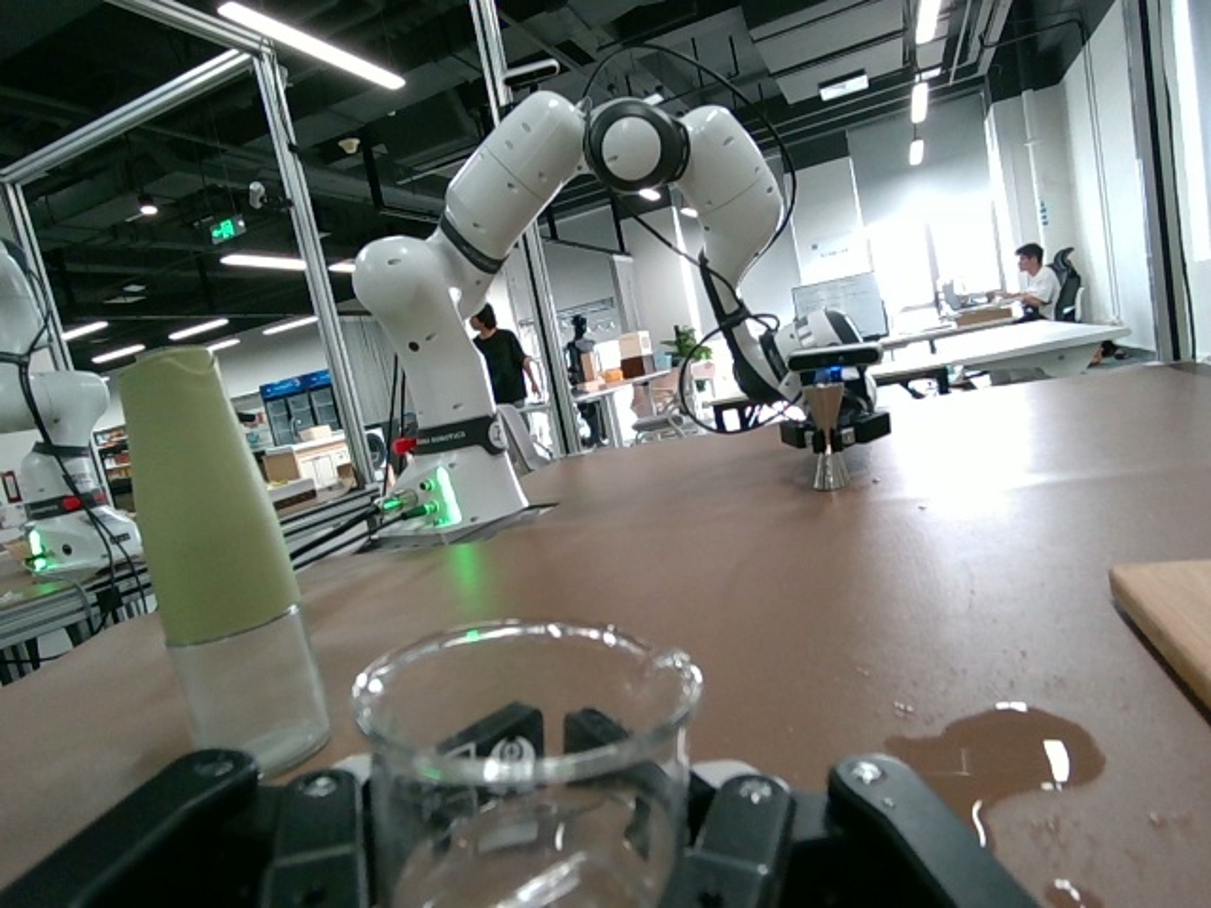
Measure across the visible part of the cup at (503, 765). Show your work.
Actual size ≈ 4.6 cm
Opposite edges: (373, 765), (687, 765)
Size in pixels = 687 − 373 = 314 px
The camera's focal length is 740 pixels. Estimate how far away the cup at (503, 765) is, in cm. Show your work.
Depth = focal length × actual size / size in pixels = 740 × 4.6 / 314 = 10.8 cm
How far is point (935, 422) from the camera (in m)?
1.14
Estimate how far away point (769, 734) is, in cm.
34.2
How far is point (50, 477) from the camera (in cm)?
139.2
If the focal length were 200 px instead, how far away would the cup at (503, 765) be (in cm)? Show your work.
Depth = focal length × actual size / size in pixels = 200 × 4.6 / 314 = 2.9 cm
